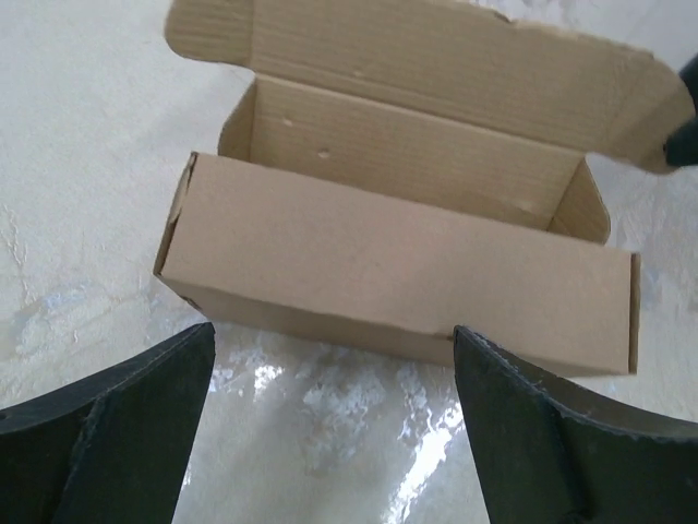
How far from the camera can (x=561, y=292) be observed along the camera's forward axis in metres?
0.160

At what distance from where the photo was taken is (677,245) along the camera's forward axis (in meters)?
0.292

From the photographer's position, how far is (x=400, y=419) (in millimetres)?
226

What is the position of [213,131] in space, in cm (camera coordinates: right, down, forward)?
(-9.3, -8.7, 27.4)

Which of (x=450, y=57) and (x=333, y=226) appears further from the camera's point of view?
(x=450, y=57)

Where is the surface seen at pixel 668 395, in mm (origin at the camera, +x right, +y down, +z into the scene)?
(187, 78, 252)

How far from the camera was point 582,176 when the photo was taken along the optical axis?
8.38 inches

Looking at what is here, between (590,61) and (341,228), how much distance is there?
0.426ft

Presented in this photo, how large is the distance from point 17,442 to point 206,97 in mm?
266

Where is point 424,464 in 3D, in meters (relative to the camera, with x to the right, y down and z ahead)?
(0.036, 0.103, 0.220)

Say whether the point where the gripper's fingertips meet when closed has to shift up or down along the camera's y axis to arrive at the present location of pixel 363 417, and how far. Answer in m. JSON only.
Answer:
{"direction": "down", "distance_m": 0.056}

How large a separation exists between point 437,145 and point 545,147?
53mm

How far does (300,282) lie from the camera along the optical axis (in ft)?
0.483

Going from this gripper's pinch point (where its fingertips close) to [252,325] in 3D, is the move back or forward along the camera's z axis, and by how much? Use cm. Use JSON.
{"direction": "forward", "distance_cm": 7.7}

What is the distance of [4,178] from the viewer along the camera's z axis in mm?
244

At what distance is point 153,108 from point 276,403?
0.666ft

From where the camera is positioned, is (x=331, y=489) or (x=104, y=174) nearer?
(x=331, y=489)

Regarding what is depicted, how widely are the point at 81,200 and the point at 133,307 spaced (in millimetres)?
75

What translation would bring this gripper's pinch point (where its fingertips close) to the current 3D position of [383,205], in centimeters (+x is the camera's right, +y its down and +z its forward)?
(1.8, -4.6, 1.0)

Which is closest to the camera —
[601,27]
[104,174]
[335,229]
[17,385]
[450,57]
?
[335,229]

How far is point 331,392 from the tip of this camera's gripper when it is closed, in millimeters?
90

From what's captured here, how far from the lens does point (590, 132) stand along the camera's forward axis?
0.660 ft

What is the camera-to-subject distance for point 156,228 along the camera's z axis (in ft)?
0.807

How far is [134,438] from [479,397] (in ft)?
0.285

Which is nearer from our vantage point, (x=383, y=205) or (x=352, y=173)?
(x=383, y=205)

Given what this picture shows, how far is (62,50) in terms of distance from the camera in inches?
11.06

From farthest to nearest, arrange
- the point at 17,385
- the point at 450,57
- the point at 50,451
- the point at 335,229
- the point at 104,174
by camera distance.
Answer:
1. the point at 104,174
2. the point at 17,385
3. the point at 450,57
4. the point at 335,229
5. the point at 50,451
